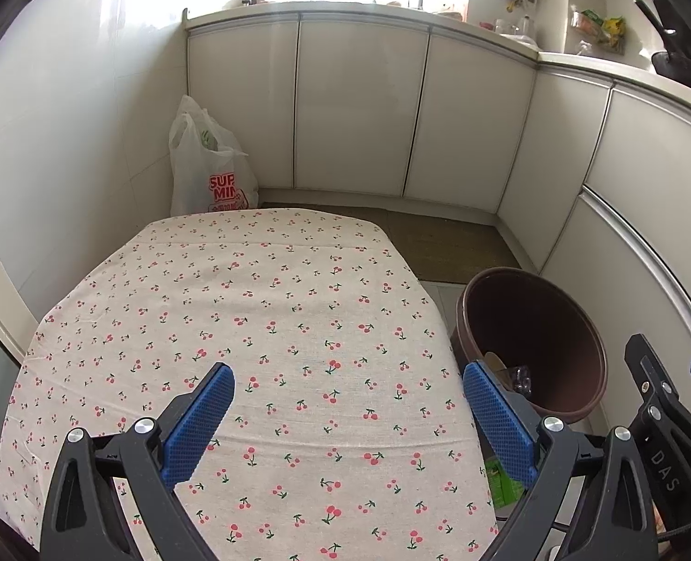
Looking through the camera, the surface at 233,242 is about 44.3 cm away.
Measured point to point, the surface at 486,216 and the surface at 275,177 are 83.5 cm apart.
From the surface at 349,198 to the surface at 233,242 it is 67.2 cm.
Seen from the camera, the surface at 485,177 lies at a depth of 92.5 cm.
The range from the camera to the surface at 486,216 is 104.0 cm.
